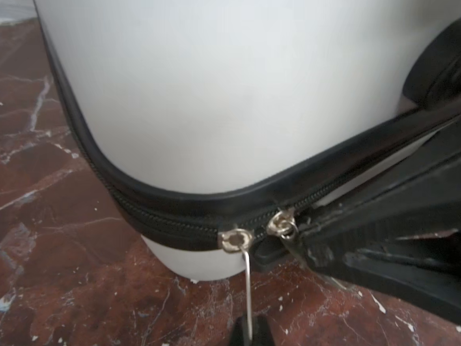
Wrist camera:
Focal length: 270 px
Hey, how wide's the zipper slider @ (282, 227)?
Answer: 1.3 cm
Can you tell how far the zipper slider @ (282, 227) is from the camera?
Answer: 10.7 cm
